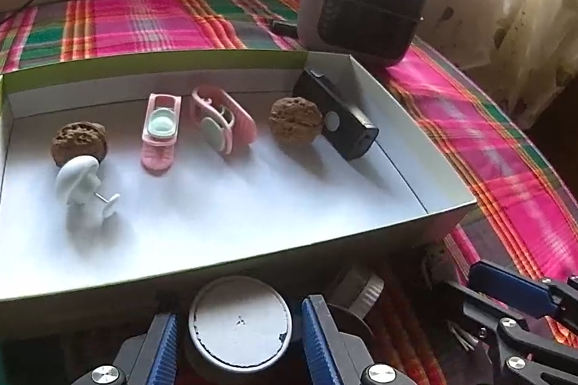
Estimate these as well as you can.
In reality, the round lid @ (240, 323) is 3.4 cm wide.
